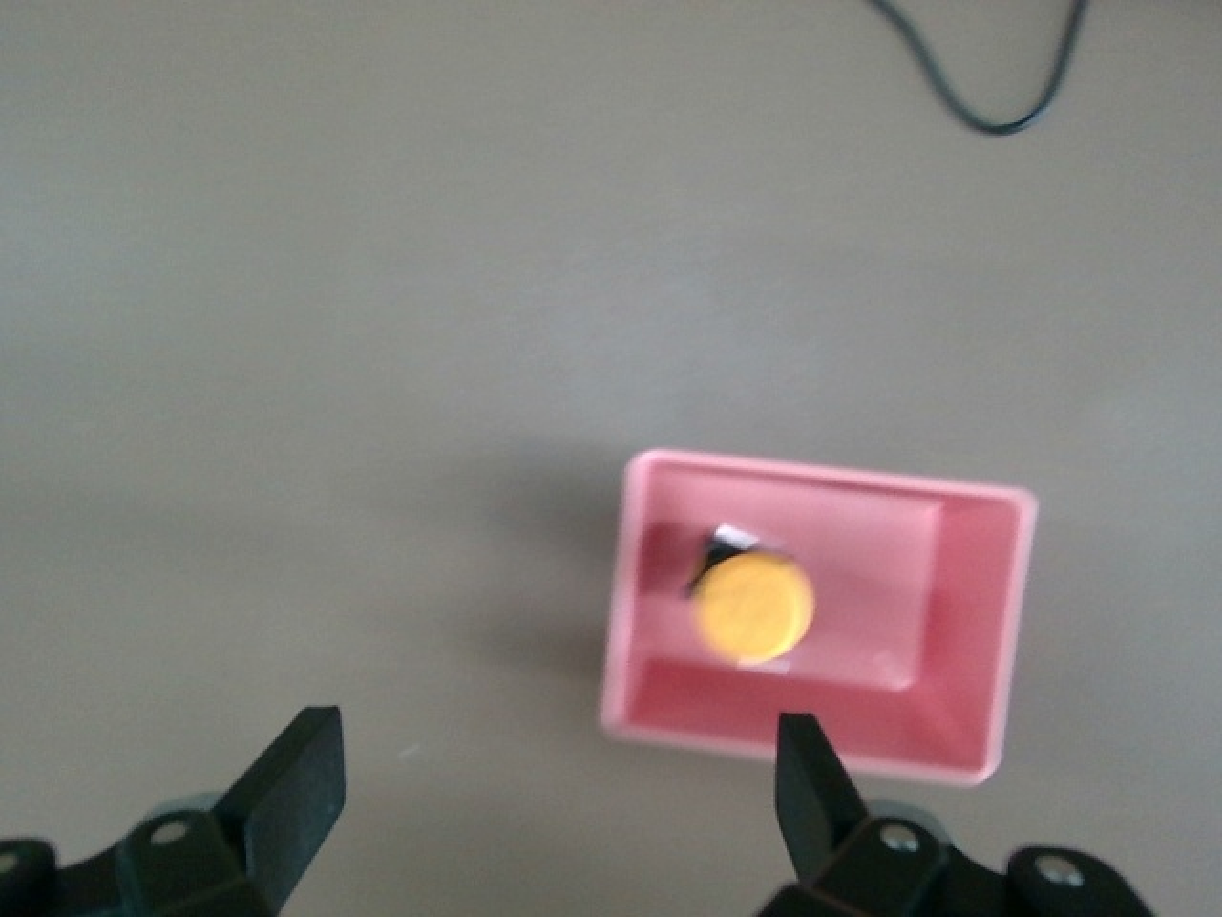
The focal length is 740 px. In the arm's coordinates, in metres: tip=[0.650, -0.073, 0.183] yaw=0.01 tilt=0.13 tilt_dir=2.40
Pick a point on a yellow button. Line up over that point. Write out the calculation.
Yellow button: at (757, 597)
Going straight down, the gripper lands at: (618, 599)
Gap right in the picture ~ 0.052 m
Gap up in the picture ~ 0.008 m
Picture right, in the arm's axes = (cos(yaw), sin(yaw)) = (cos(0.01), sin(0.01)) = (1.000, 0.010)
Picture up, in the arm's axes = (-sin(yaw), cos(yaw)) = (-0.010, 1.000)
Move = gap right * picture right + gap up * picture up = 0.052 * (1.000, 0.010) + 0.008 * (-0.010, 1.000) = (0.052, 0.009) m
Goal = tip + move = (0.650, -0.073) + (0.052, 0.009) = (0.702, -0.064) m
Distance to move = sqrt(0.052**2 + 0.009**2) = 0.053 m
Lined up to begin with (within 0.02 m)? 0.053 >= 0.02, so no
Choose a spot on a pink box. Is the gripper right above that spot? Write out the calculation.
Pink box: at (902, 667)
Going straight down, the gripper lands at: (618, 599)
Gap right in the picture ~ 0.128 m
Gap up in the picture ~ -0.042 m
Picture right, in the arm's axes = (cos(yaw), sin(yaw)) = (cos(0.01), sin(0.01)) = (1.000, 0.010)
Picture up, in the arm's axes = (-sin(yaw), cos(yaw)) = (-0.010, 1.000)
Move = gap right * picture right + gap up * picture up = 0.128 * (1.000, 0.010) + (-0.042) * (-0.010, 1.000) = (0.128, -0.041) m
Goal = tip + move = (0.650, -0.073) + (0.128, -0.041) = (0.778, -0.114) m
Distance to move = sqrt(0.128**2 + (-0.041)**2) = 0.134 m
Lined up (within 0.02 m)? 0.134 >= 0.02, so no
